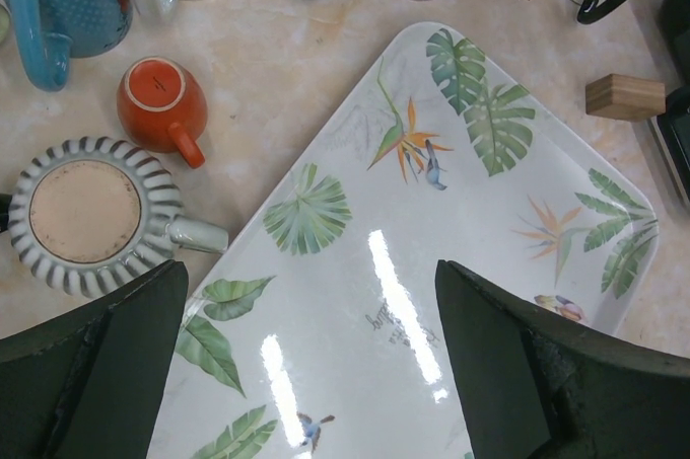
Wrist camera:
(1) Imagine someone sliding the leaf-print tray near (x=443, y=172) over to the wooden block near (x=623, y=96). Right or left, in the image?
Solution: right
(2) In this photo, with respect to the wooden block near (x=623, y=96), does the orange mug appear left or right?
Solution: left
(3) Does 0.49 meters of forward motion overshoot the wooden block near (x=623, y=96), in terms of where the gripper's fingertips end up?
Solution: yes
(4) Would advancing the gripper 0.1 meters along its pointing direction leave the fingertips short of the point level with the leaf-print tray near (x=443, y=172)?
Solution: yes
